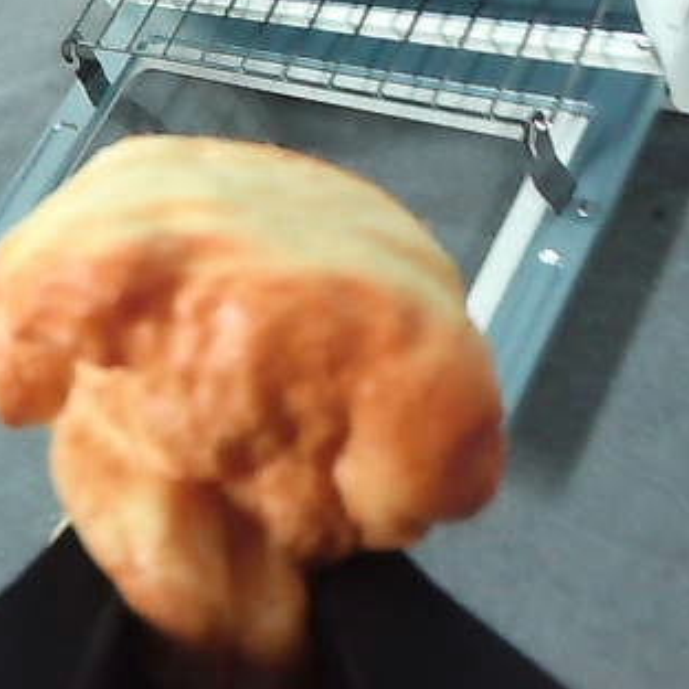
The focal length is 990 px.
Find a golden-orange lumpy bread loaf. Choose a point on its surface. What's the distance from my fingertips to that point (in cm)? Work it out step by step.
Where the fingertips would meet: at (224, 465), depth ≈ 12.3 cm
Golden-orange lumpy bread loaf: at (235, 330), depth ≈ 8.0 cm
Forward = object depth − fingertip depth = 8.0 − 12.3 = -4.3 cm
Right of the fingertips ≈ 0.1 cm
Down from the fingertips ≈ -2.1 cm
Distance = √(forward² + right² + down²) = √((-4.3)² + 0.1² + (-2.1)²) = 4.8 cm
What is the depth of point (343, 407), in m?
0.083
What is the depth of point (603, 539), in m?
0.332
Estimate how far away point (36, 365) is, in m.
0.085
